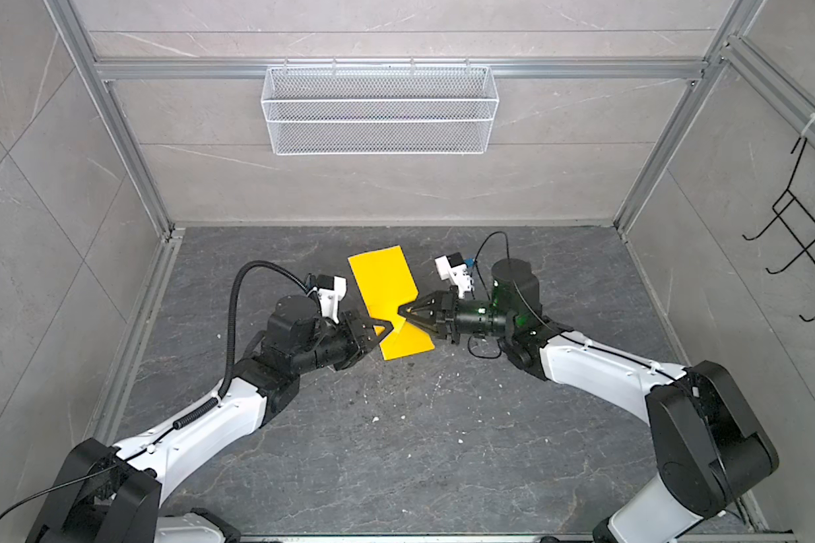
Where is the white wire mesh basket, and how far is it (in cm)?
(441, 116), 90.4 cm
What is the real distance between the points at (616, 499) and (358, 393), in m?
0.484
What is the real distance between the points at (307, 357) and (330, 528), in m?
0.317
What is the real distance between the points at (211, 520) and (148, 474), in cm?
27.1
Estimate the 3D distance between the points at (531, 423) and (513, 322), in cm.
30.6
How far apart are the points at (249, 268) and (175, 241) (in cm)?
62.3
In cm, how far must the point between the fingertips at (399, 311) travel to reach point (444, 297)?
9.8
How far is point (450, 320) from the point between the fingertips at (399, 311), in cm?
11.0
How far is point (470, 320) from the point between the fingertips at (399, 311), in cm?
12.5
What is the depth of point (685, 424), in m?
0.464
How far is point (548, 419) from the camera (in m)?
0.913
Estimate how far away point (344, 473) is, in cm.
84.4
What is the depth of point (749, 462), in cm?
46.9
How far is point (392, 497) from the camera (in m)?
0.820
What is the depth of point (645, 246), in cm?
121.4
